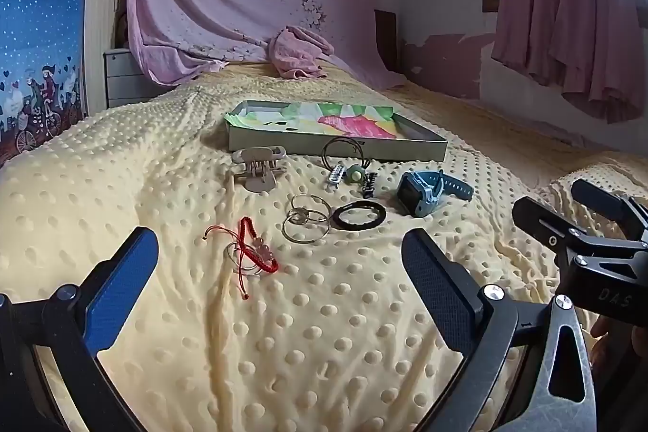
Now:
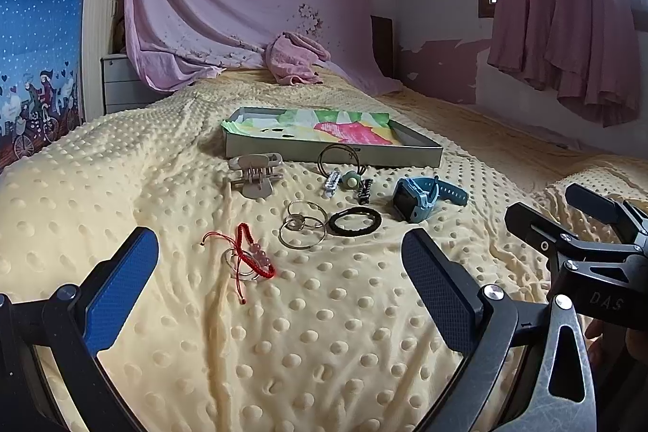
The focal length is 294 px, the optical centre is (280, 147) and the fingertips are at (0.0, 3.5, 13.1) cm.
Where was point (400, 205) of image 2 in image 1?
[405, 199]
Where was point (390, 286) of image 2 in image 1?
[395, 281]
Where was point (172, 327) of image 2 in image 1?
[174, 323]
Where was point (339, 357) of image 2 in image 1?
[344, 354]
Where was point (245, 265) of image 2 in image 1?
[248, 259]
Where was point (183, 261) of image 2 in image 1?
[185, 256]
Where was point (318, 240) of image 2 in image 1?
[322, 235]
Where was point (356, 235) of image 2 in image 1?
[360, 229]
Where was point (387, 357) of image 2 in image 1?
[391, 354]
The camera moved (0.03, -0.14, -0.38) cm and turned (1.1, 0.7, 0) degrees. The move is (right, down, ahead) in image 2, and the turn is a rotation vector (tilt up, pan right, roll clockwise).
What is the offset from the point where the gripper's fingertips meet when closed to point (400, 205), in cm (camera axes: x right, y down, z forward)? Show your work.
Same point in image 1: (405, 199)
Lens distortion: small
Corrected for the turn = (405, 199) rotated by (-1.1, -0.7, 0) degrees = (401, 205)
Parallax in x = 401 − 400 = 1 px, too small to triangulate
Depth ≈ 31.8 cm
Right of the camera ≈ 14.1 cm
Down from the camera ≈ 6.8 cm
Offset = (right, down, depth) − fingertips = (14.1, 6.8, 31.8) − (0.0, 3.5, 13.1) = (14.1, 3.3, 18.7) cm
Between the fingers? no
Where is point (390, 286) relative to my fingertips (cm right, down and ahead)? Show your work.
Same point in image 1: (395, 281)
Lens distortion: too large to triangulate
Depth ≈ 19.9 cm
Right of the camera ≈ 8.6 cm
Down from the camera ≈ 10.8 cm
Offset = (right, down, depth) − fingertips = (8.6, 10.8, 19.9) − (0.0, 3.5, 13.1) = (8.6, 7.3, 6.8) cm
Between the fingers? no
